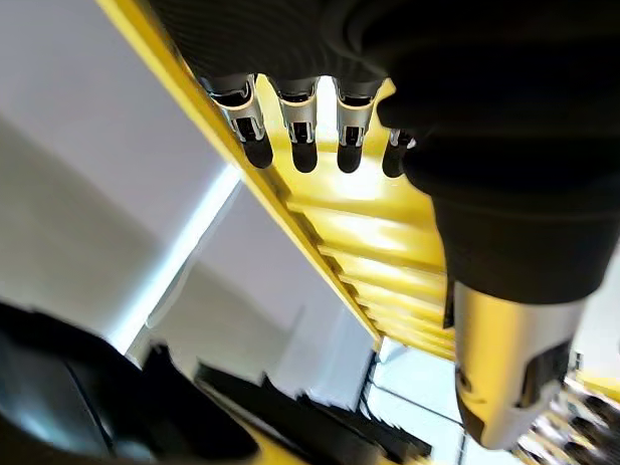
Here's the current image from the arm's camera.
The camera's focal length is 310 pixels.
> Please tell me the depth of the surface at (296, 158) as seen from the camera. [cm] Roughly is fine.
20 cm
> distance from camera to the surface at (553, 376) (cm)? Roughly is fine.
7 cm
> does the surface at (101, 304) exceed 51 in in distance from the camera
Nope
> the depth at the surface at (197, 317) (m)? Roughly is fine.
1.07 m
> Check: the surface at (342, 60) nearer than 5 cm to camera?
Nope
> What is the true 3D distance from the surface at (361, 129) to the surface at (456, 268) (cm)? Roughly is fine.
12 cm
